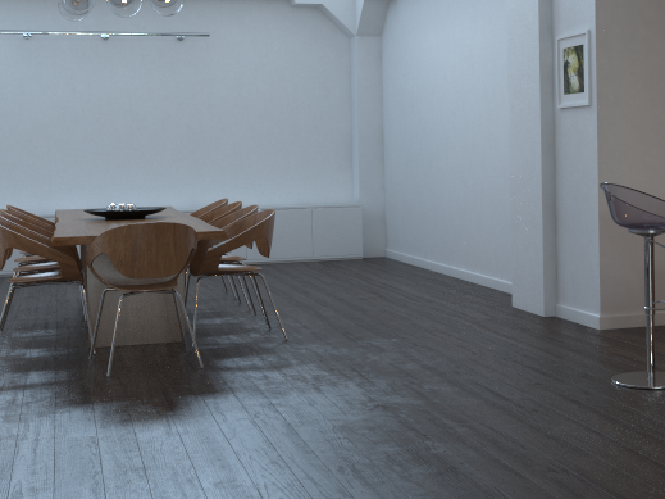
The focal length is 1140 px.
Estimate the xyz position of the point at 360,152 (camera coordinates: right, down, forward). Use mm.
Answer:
(326, -1118, 13018)

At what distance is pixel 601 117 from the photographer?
731 cm

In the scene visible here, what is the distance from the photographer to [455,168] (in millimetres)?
10676

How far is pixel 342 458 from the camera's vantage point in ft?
14.8

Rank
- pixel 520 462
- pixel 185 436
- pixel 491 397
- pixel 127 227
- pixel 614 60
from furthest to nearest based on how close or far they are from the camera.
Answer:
pixel 614 60 → pixel 127 227 → pixel 491 397 → pixel 185 436 → pixel 520 462

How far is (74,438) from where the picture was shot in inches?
198

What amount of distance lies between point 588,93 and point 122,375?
136 inches

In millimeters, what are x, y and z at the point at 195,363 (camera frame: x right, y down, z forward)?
(-781, 650, 6689)

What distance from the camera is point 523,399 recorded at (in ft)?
17.8

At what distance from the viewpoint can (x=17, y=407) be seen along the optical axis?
5.69 m

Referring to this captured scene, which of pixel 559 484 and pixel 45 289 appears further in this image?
pixel 45 289

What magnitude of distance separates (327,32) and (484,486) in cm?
970

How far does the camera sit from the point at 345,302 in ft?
30.3

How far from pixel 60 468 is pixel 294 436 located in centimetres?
95

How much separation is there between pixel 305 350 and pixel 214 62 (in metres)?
6.58

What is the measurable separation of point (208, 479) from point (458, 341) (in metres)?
3.10

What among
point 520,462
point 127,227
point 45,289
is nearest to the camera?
point 520,462

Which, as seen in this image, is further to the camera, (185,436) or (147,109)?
(147,109)

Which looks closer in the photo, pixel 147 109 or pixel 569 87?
pixel 569 87

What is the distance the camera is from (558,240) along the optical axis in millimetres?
8004

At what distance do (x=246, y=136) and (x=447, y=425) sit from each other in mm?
8429

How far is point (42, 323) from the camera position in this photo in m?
8.53

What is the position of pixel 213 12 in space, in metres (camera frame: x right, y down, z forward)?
(-1.34, -2.67, 12.82)
